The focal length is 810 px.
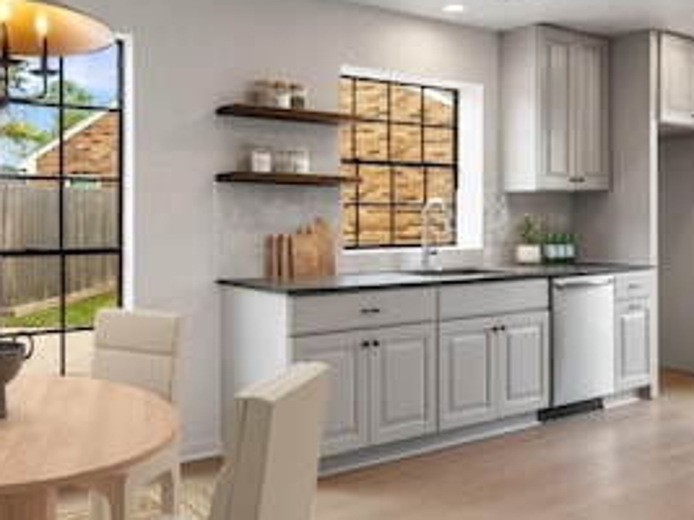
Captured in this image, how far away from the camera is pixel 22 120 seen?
3615 mm

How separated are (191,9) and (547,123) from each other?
99.1 inches

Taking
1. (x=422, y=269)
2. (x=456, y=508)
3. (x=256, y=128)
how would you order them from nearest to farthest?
1. (x=456, y=508)
2. (x=256, y=128)
3. (x=422, y=269)

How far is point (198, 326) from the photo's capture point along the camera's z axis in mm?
4061

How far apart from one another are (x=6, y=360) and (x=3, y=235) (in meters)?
1.71

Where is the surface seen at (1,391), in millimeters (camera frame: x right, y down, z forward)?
(-931, 350, 2113)

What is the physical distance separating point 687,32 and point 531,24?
1.12m

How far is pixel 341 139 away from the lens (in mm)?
4810

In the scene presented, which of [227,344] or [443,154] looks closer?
[227,344]

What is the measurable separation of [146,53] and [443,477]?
8.18 ft

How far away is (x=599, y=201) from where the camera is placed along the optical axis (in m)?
5.87

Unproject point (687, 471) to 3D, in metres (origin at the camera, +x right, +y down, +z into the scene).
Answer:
(1.62, 1.01, 4.14)

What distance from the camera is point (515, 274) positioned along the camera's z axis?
4759 mm

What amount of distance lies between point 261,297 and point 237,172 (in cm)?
67

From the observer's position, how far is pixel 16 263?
362 cm

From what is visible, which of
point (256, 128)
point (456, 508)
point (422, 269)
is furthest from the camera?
point (422, 269)

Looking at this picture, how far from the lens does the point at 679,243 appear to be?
6.50 metres

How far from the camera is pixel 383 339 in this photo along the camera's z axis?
160 inches

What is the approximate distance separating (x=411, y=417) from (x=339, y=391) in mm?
488

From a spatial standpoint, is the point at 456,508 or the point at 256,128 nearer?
the point at 456,508

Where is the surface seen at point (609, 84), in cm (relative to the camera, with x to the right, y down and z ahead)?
(180, -123, 571)

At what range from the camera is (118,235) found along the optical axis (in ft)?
12.8

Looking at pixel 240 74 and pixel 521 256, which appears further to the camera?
pixel 521 256
